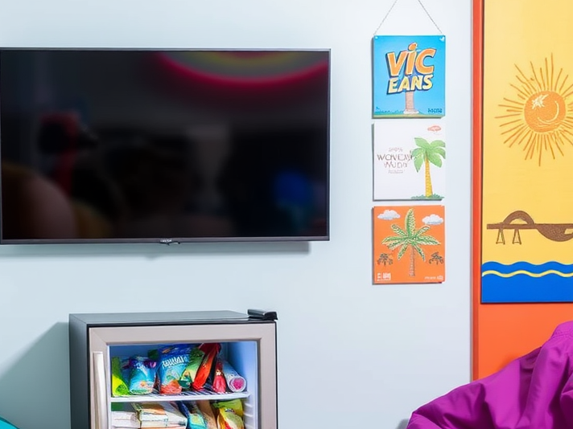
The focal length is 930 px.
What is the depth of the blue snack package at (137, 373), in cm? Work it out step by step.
Endpoints: (139, 355), (139, 395)
True size ≈ 13.0 cm
Size in the image = 395 - 355 = 40 px
Depth = focal length · true size / size in the image = 930 · 13.0 / 40 = 302.2 cm
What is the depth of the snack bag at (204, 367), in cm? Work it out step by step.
Endpoints: (208, 342), (194, 392)
True size ≈ 16.6 cm
Size in the image = √((208 - 194)² + (392 - 342)²) = 52 px
Depth = focal length · true size / size in the image = 930 · 16.6 / 52 = 296.9 cm
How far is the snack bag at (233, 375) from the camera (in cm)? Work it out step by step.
Endpoints: (225, 360), (233, 393)
True size ≈ 11.0 cm
Size in the image = √((233 - 225)² + (393 - 360)²) = 34 px
Depth = focal length · true size / size in the image = 930 · 11.0 / 34 = 300.9 cm
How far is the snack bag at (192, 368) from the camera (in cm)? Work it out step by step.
Endpoints: (199, 346), (183, 391)
True size ≈ 15.5 cm
Size in the image = √((199 - 183)² + (391 - 346)²) = 48 px
Depth = focal length · true size / size in the image = 930 · 15.5 / 48 = 300.3 cm
